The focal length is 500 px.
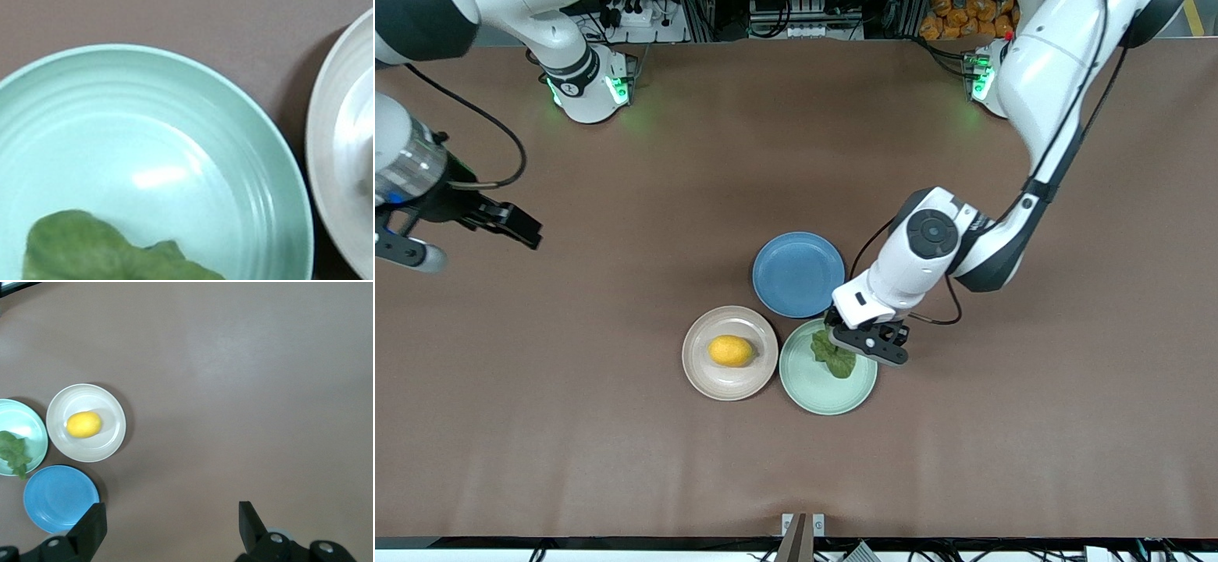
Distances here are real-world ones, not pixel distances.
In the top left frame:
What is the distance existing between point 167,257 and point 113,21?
5.49 inches

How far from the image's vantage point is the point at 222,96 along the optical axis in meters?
0.278

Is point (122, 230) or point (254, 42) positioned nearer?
point (122, 230)

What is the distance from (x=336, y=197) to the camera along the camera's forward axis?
300 mm

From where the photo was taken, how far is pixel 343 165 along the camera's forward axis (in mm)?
310

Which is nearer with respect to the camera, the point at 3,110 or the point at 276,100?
the point at 3,110

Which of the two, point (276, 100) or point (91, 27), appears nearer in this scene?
point (91, 27)

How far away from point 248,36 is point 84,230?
153 mm

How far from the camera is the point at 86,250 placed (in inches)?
9.70

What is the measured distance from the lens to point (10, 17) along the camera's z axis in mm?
279

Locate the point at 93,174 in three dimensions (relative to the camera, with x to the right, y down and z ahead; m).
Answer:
(-0.050, 0.019, 0.268)

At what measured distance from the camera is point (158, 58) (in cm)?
26.9

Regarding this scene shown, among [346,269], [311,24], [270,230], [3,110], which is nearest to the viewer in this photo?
[3,110]

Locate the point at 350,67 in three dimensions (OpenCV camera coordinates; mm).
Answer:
(94, -41, 315)

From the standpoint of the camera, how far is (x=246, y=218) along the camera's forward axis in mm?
284

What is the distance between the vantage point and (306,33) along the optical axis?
12.88 inches

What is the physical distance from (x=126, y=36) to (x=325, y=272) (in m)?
0.180

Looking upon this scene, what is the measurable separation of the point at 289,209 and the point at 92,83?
4.95 inches

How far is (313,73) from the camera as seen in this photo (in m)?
0.323

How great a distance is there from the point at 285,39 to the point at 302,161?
7.5 cm

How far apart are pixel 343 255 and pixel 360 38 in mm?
125

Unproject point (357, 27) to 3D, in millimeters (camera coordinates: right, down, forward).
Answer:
(93, -61, 300)

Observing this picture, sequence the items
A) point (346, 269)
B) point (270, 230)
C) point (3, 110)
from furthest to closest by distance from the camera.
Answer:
point (346, 269)
point (270, 230)
point (3, 110)
